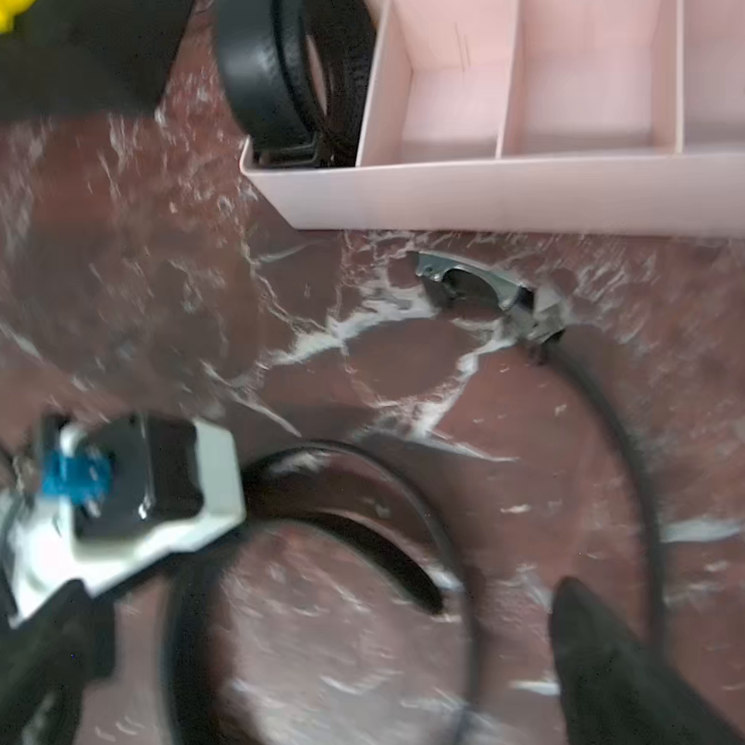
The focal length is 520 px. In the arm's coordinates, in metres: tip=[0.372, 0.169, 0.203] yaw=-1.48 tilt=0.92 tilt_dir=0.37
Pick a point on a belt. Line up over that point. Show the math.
Belt: at (292, 18)
Going straight down, the gripper lands at: (451, 570)
Offset right in the image: about -0.039 m
Offset up in the image: about 0.226 m
Image right, in the arm's axes = (cos(yaw), sin(yaw)) = (cos(-1.48), sin(-1.48)) = (0.091, -0.996)
Image up, in the arm's axes = (-sin(yaw), cos(yaw)) = (0.996, 0.091)
Move = offset right * image right + offset up * image up = -0.039 * (0.091, -0.996) + 0.226 * (0.996, 0.091) = (0.222, 0.059) m
New position = tip + move = (0.372, 0.169) + (0.222, 0.059) = (0.594, 0.228) m
Length of the move = sqrt(0.222^2 + 0.059^2) = 0.230 m
Lined up before the move (within 0.02 m)? 0.230 >= 0.02, so no
